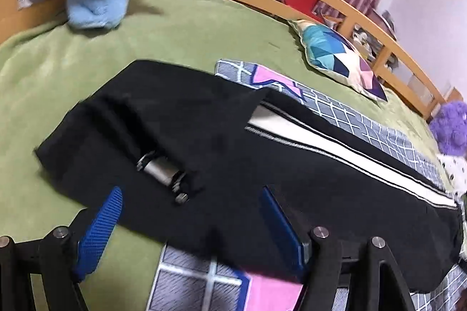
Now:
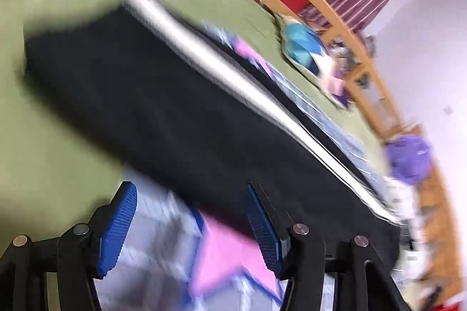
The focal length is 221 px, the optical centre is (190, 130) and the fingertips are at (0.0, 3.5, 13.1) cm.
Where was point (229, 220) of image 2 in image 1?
[275, 272]
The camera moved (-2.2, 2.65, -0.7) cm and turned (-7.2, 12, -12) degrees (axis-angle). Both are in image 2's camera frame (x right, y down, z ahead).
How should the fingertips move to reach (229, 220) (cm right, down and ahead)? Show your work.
Match in image 1: (275, 272)
Lens distortion: too large to triangulate
Estimated depth ≈ 17.4 cm
Right of the camera ≈ 3.3 cm
Down from the camera ≈ 7.6 cm
Offset = (right, down, depth) - fingertips = (3.3, 7.6, 17.4) - (0.0, 3.5, 13.1) = (3.3, 4.1, 4.3) cm
Between the fingers? no
